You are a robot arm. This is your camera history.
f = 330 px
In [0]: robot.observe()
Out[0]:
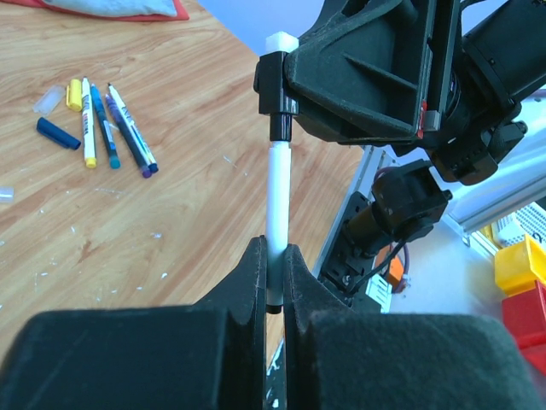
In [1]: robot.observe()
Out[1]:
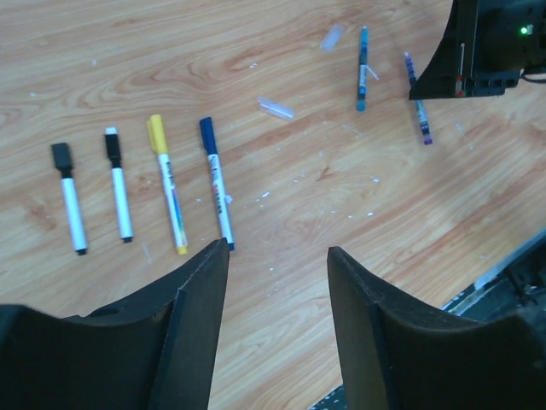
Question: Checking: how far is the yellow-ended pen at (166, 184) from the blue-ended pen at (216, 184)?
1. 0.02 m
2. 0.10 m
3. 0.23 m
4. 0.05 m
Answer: 4

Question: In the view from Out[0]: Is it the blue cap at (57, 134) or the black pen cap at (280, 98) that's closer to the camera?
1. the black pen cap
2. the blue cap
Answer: 1

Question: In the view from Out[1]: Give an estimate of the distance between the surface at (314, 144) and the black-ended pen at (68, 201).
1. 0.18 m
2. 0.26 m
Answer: 2

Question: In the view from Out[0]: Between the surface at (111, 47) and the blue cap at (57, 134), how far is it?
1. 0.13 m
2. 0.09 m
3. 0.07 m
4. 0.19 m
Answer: 4

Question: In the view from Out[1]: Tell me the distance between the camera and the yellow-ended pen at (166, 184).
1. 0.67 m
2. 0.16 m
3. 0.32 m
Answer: 3

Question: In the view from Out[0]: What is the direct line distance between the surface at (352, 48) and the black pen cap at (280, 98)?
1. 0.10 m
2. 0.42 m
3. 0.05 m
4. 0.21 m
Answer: 3

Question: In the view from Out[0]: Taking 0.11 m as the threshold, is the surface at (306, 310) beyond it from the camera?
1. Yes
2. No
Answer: 2

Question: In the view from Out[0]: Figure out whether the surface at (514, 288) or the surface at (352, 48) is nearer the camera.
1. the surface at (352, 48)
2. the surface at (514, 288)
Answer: 1

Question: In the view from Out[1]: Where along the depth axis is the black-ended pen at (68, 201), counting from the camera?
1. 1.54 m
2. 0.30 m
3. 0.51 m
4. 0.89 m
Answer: 2

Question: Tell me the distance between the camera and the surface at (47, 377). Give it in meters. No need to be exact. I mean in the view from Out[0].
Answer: 0.03 m.

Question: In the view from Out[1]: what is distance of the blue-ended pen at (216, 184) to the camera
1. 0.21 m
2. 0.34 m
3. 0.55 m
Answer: 2

